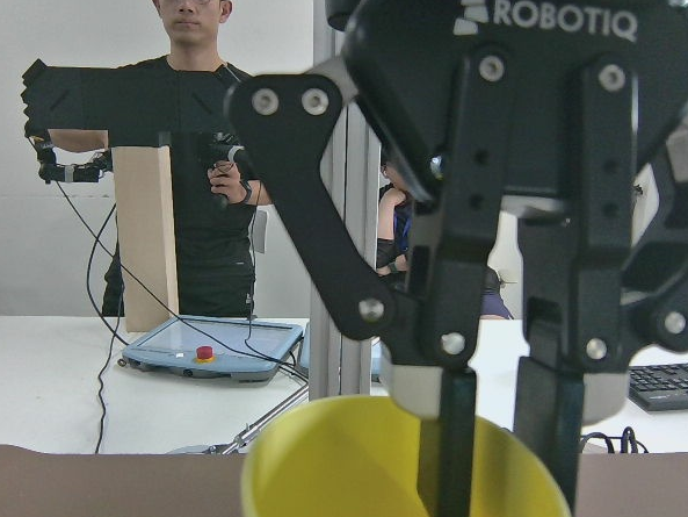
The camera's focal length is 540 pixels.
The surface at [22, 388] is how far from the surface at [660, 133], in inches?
Around 40.7 in.
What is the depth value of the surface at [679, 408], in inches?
Approximately 35.2 in.
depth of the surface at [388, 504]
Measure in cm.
That's 15.7 cm.
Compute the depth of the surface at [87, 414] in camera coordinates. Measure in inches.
Looks like 33.2 in.
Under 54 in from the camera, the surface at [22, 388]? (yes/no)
yes
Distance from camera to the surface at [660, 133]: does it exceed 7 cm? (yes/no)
yes
